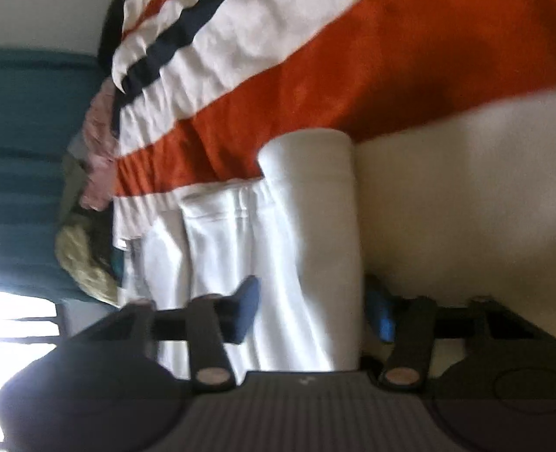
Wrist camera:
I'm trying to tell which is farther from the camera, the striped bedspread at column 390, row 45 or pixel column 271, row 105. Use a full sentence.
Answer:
Comparing pixel column 271, row 105 and the striped bedspread at column 390, row 45, the more distant object is pixel column 271, row 105.
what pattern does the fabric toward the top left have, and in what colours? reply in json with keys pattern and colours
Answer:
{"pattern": "stripes", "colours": ["orange-red", "white", "black"]}
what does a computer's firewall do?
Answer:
filters network traffic
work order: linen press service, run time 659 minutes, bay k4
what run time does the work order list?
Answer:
659 minutes
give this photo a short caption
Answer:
gripper over pale folded cloth
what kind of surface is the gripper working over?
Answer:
a fabric-covered surface, like a bed
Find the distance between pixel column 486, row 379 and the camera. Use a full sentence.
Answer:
The camera is separated from pixel column 486, row 379 by 5 cm.
